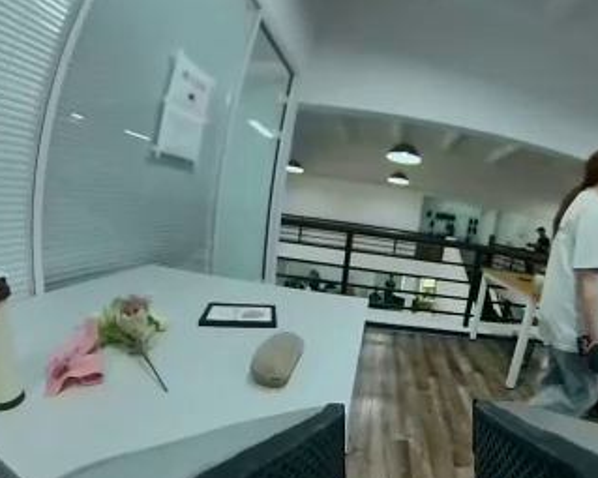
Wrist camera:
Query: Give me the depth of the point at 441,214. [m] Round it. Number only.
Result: 4.05
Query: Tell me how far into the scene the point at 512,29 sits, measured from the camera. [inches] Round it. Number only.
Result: 83
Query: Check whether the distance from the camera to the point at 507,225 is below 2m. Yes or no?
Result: no
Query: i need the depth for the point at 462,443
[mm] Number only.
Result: 1053
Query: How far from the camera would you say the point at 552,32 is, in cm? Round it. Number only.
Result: 195
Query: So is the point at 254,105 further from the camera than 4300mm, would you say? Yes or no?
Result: no
